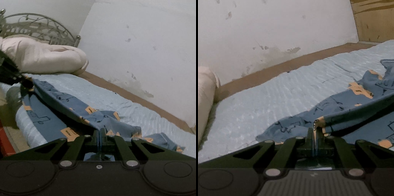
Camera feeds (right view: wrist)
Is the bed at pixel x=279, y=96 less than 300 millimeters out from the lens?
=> no
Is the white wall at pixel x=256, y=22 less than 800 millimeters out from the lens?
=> no
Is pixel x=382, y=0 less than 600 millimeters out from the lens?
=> no
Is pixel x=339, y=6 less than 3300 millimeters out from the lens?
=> yes
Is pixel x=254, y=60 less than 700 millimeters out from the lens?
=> no
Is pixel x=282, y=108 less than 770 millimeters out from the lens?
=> yes
